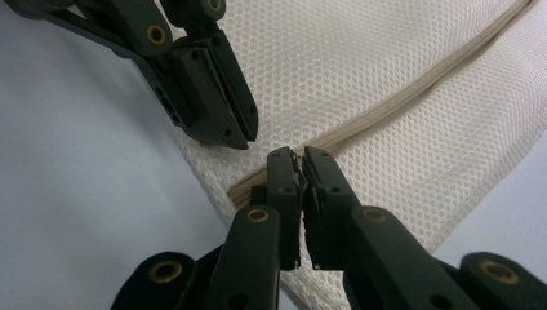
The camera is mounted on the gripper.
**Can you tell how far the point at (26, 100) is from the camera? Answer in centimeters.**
From where the picture was taken, the point at (26, 100) is about 9.7 cm away.

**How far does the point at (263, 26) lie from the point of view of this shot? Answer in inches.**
In camera coordinates, the point at (263, 26) has a depth of 4.9 in.

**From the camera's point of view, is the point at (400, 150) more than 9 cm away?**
Yep

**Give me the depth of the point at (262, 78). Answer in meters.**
Looking through the camera, the point at (262, 78) is about 0.114 m away.

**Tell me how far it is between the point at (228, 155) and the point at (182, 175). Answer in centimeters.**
The estimated distance from the point at (182, 175) to the point at (228, 155) is 2.4 cm.

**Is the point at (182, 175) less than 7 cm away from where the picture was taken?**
Nope

